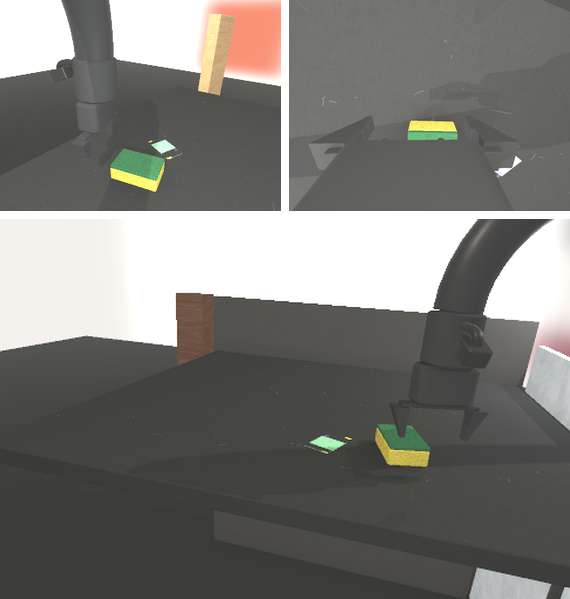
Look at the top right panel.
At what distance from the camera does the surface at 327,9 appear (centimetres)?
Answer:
16.4 cm or so.
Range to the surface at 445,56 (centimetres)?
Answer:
The depth is 18.5 cm.
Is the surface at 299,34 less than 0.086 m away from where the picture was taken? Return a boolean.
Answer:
False
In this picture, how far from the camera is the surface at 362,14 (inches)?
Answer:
Maybe 6.6 in.
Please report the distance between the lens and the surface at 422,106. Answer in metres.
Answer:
Looks like 0.210 m.
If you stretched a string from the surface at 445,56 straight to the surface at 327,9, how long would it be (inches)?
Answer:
About 5.6 in apart.
